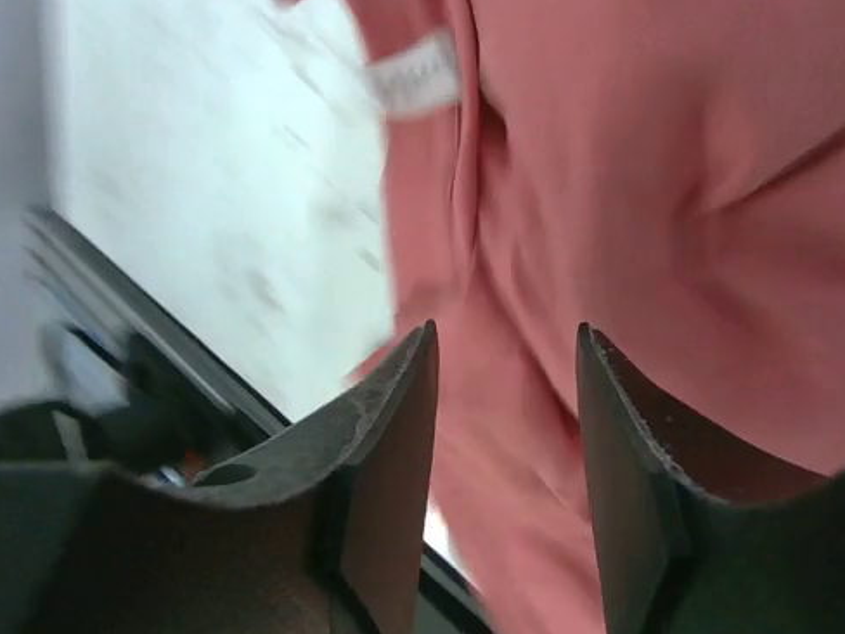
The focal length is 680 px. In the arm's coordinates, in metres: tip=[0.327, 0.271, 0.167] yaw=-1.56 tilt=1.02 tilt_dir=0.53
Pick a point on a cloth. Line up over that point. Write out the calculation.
Cloth: pixel (681, 14)
Spot straight below the gripper: (680, 307)
Gap right in the picture ≈ 0.006 m
Gap up in the picture ≈ 0.089 m
Picture right, in the arm's axes = (cos(yaw), sin(yaw)) = (cos(-1.56), sin(-1.56)) = (0.011, -1.000)
Picture up, in the arm's axes = (-sin(yaw), cos(yaw)) = (1.000, 0.011)
Move = gap right × picture right + gap up × picture up = 0.006 × (0.011, -1.000) + 0.089 × (1.000, 0.011) = (0.089, -0.005) m
Target = tip + move = (0.327, 0.271) + (0.089, -0.005) = (0.416, 0.266) m
Length of the move = √(0.089² + (-0.005)²) = 0.089 m
Lined up to begin with (within 0.02 m)? 0.089 ≥ 0.02, so no
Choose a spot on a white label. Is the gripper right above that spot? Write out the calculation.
White label: pixel (416, 80)
Spot straight below the gripper: (680, 307)
Gap right in the picture ≈ -0.117 m
Gap up in the picture ≈ 0.088 m
Picture right, in the arm's axes = (cos(yaw), sin(yaw)) = (cos(-1.56), sin(-1.56)) = (0.011, -1.000)
Picture up, in the arm's axes = (-sin(yaw), cos(yaw)) = (1.000, 0.011)
Move = gap right × picture right + gap up × picture up = -0.117 × (0.011, -1.000) + 0.088 × (1.000, 0.011) = (0.087, 0.118) m
Target = tip + move = (0.327, 0.271) + (0.087, 0.118) = (0.414, 0.389) m
Length of the move = √(0.087² + 0.118²) = 0.147 m
Lined up (within 0.02 m)? 0.147 ≥ 0.02, so no
